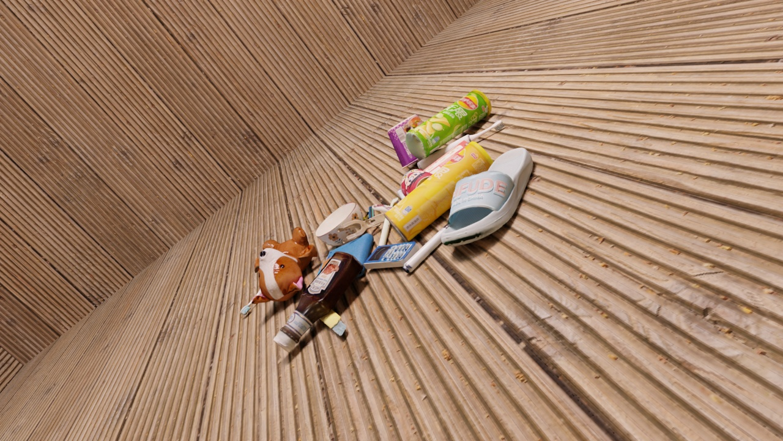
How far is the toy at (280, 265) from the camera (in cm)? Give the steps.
Edges: (300, 227), (263, 302)
Real span across the line of sight ≈ 18.1 cm
Span in the image = sqrt((300 - 263)^2 + (302 - 227)^2) = 84 px
Focal length ≈ 560 px
Distance = focal length * real span / span in the image = 560 * 18.1 / 84 = 120.7 cm
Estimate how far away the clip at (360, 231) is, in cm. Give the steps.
Edges: (342, 238), (385, 219)
Real span across the line of sight ≈ 9.8 cm
Span in the image = sqrt((385 - 342)^2 + (238 - 219)^2) = 47 px
Distance = focal length * real span / span in the image = 560 * 9.8 / 47 = 116.8 cm
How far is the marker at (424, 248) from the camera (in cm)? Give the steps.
Edges: (404, 269), (448, 226)
Real span across the line of sight ≈ 10.2 cm
Span in the image = sqrt((448 - 404)^2 + (269 - 226)^2) = 62 px
Distance = focal length * real span / span in the image = 560 * 10.2 / 62 = 92.1 cm
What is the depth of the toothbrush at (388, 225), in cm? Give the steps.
Edges: (395, 197), (381, 245)
Real span across the line of sight ≈ 10.2 cm
Span in the image = sqrt((395 - 381)^2 + (245 - 197)^2) = 50 px
Distance = focal length * real span / span in the image = 560 * 10.2 / 50 = 114.2 cm
